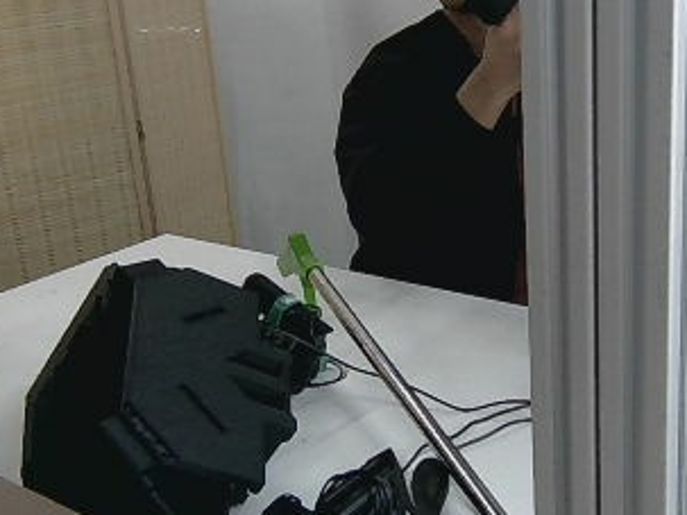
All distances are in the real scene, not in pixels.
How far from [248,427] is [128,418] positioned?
0.102 meters

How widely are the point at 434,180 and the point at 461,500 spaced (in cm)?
65.9

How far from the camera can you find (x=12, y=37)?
7.152 feet

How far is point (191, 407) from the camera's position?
86.5 cm

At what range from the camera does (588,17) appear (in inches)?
14.68

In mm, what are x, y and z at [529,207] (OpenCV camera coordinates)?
(74, -20, 413)

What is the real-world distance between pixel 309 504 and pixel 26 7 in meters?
1.564

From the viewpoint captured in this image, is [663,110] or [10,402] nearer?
[663,110]

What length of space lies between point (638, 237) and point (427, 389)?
0.768 metres

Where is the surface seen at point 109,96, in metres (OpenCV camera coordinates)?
(-0.516, -0.358, 2.384)

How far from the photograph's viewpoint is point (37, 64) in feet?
7.330

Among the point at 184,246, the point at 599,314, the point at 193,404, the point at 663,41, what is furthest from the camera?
the point at 184,246

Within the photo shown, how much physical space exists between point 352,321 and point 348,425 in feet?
0.398

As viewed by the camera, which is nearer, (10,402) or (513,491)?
(513,491)

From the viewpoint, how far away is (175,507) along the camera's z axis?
820mm

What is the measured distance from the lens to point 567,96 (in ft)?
1.271

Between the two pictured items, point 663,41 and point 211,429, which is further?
point 211,429

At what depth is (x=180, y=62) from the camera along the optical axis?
8.443 feet

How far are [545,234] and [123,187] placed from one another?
2.122 metres

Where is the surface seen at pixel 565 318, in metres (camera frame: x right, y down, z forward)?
(0.090, 0.025, 0.418)

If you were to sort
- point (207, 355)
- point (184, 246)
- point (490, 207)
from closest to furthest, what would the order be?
point (207, 355)
point (490, 207)
point (184, 246)

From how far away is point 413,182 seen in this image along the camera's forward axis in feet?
4.948

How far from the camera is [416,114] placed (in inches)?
59.09
